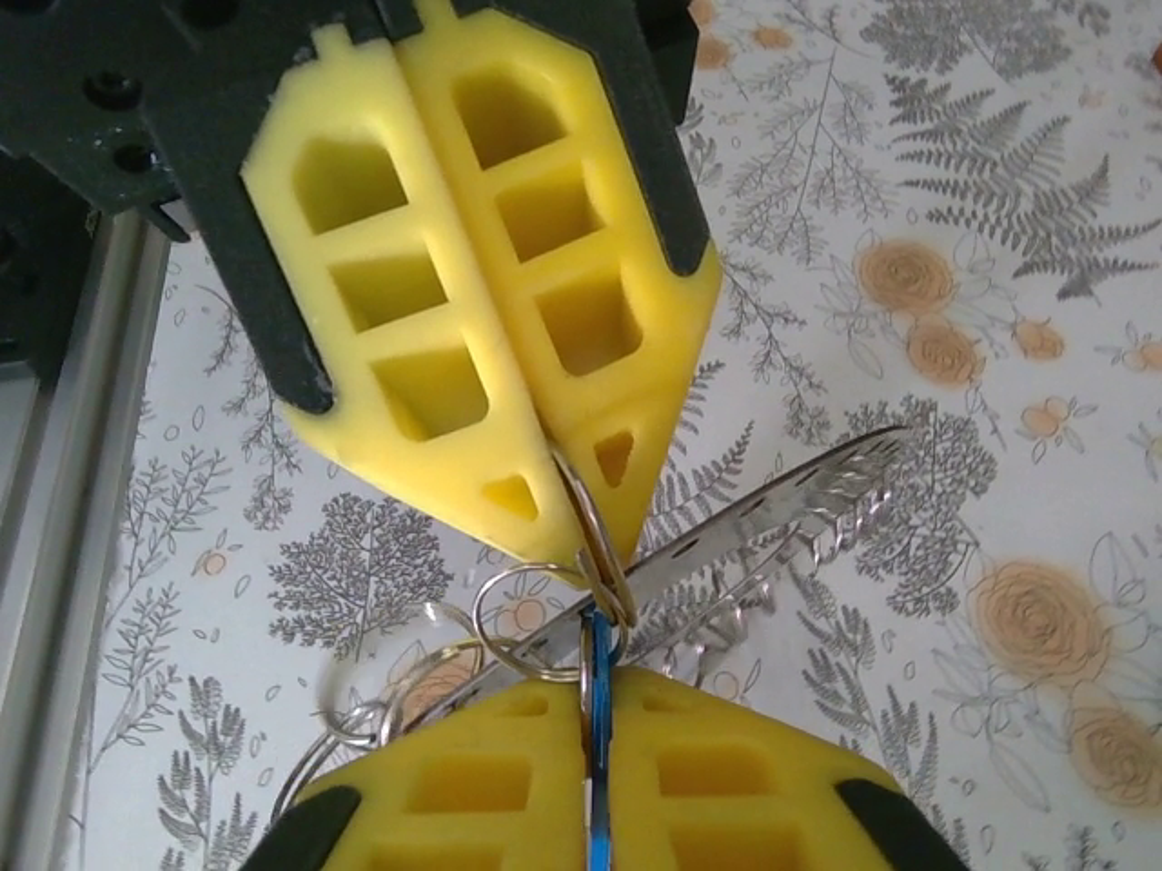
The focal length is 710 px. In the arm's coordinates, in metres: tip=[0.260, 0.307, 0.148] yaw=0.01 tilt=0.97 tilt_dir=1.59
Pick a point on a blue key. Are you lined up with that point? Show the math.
Blue key: pixel (601, 661)
Where the gripper would land if lowered vertically: (599, 784)
Error right in the image ≈ 0.001 m
Error up in the image ≈ 0.004 m
Image right, in the arm's axes = (cos(yaw), sin(yaw)) = (cos(0.01), sin(0.01)) = (1.000, 0.010)
Image up, in the arm's axes = (-sin(yaw), cos(yaw)) = (-0.010, 1.000)
Move = error right × image right + error up × image up = 0.001 × (1.000, 0.010) + 0.004 × (-0.010, 1.000) = (0.001, 0.004) m
Target = tip + move = (0.260, 0.307) + (0.001, 0.004) = (0.261, 0.311) m
Length of the move = √(0.001² + 0.004²) = 0.004 m
Lined up (within 0.02 m)? 0.004 < 0.02, so yes
